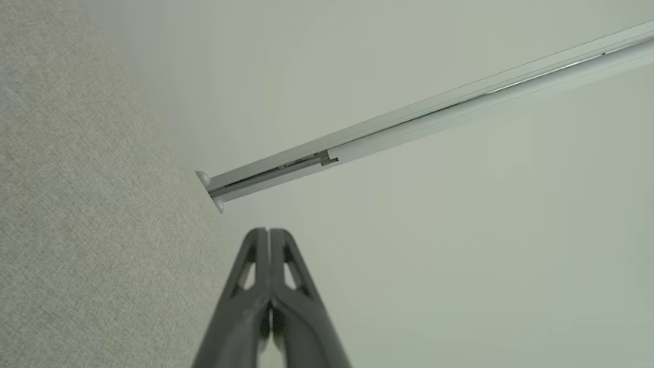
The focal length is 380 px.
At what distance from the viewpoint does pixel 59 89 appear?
0.748 ft

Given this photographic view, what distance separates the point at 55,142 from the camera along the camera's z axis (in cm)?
20.6

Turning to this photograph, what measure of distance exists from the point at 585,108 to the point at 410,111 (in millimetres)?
322

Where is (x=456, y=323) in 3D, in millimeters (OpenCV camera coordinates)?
(347, 378, 1033)

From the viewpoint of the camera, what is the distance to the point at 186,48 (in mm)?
641

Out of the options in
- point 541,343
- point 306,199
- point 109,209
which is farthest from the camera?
point 541,343

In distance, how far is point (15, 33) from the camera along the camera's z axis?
0.679 ft

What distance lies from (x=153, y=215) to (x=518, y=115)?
704mm

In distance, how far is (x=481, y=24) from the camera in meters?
0.69

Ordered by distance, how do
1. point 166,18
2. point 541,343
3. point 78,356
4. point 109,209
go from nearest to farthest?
1. point 78,356
2. point 109,209
3. point 166,18
4. point 541,343

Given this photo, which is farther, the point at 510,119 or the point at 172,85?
the point at 510,119

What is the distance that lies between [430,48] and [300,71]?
22.8 cm

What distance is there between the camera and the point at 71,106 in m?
0.23

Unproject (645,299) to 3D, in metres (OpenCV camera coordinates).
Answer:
(0.829, 0.302, 1.035)

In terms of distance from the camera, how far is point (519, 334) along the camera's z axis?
1.06 meters

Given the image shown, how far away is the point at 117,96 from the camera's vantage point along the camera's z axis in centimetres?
30.4

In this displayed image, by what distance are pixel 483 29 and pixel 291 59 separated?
1.083 feet

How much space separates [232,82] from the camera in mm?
680

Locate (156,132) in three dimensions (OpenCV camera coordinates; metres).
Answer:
(-0.168, -0.051, 0.358)

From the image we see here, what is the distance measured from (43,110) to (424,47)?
622mm

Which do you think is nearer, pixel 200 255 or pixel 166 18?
pixel 200 255

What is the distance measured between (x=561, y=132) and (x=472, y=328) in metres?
0.56

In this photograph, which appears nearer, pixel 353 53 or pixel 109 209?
pixel 109 209
